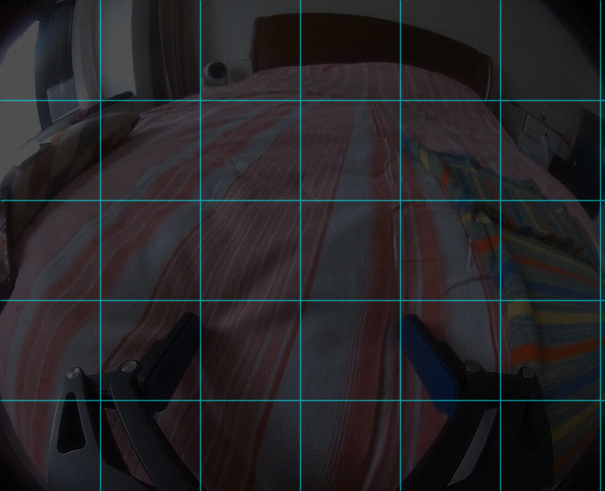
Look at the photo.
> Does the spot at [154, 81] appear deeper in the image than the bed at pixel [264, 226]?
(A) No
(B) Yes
(B) Yes
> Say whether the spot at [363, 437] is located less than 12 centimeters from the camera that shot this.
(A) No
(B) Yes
(B) Yes
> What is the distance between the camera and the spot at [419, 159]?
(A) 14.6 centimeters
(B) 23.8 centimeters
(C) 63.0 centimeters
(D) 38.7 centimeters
(B) 23.8 centimeters
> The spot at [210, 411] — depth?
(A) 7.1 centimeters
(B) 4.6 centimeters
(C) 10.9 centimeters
(A) 7.1 centimeters
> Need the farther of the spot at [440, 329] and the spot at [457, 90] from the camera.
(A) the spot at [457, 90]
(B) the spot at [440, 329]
(A) the spot at [457, 90]
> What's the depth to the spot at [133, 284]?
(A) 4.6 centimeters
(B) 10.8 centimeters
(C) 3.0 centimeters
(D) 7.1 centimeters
(B) 10.8 centimeters
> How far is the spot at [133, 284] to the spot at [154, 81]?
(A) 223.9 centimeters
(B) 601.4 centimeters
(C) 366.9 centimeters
(A) 223.9 centimeters
